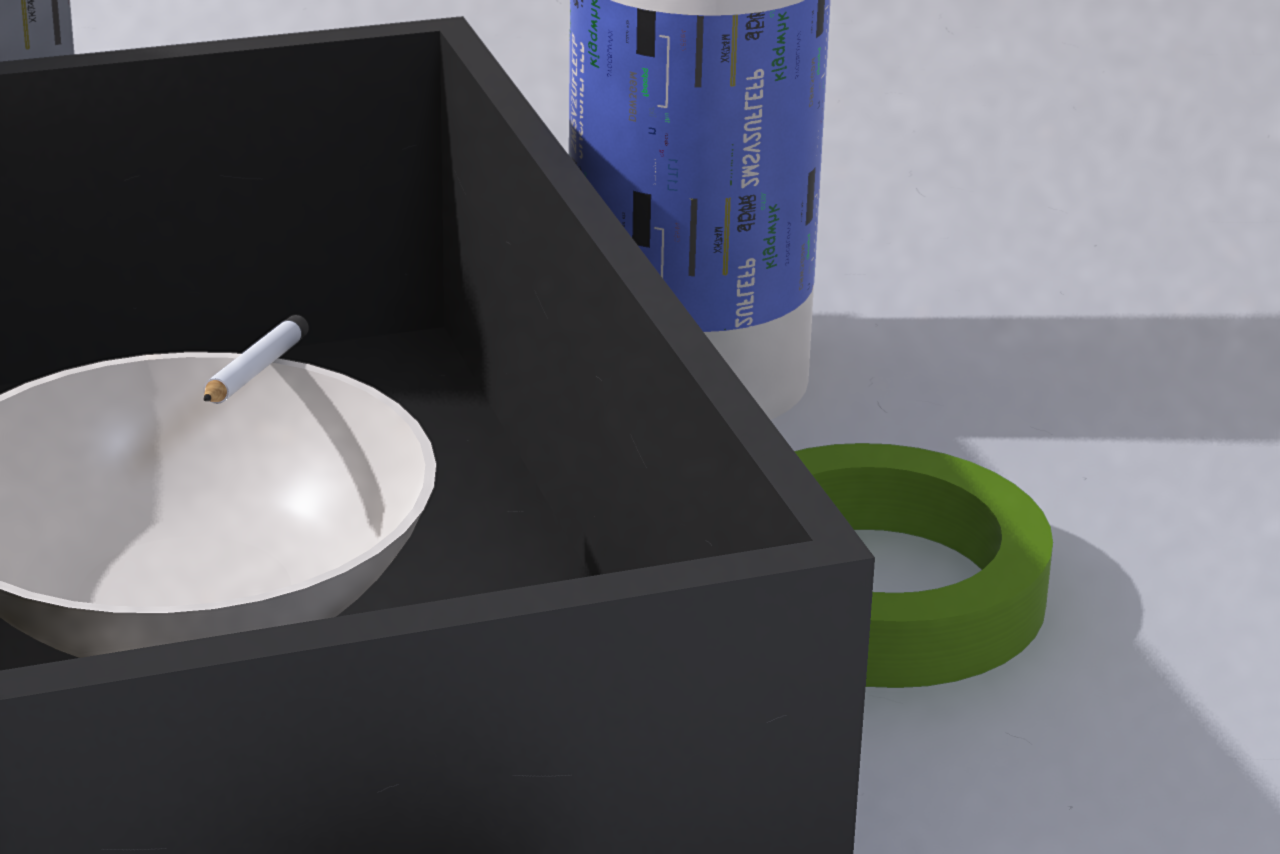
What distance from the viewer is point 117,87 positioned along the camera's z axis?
95.2 cm

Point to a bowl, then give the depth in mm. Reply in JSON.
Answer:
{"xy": [198, 500], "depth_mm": 827}

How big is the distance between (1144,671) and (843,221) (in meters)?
0.33

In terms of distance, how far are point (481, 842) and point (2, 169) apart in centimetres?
37.5

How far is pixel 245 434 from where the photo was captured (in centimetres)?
83.2

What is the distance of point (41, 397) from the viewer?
2.676 ft

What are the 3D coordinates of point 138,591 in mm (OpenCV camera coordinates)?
(-142, 47, 791)

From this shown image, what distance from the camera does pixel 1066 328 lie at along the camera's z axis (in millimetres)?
1053

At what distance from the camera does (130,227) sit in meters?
0.98

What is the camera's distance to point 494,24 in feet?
4.32

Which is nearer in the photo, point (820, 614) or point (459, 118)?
point (820, 614)

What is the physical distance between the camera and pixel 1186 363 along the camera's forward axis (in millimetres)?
1030

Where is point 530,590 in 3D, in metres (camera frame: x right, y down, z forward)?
(-0.026, 0.039, 0.663)

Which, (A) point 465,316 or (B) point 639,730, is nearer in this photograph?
(B) point 639,730

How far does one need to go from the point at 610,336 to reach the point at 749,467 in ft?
0.39

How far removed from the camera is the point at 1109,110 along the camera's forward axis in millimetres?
1240

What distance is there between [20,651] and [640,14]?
28.3cm
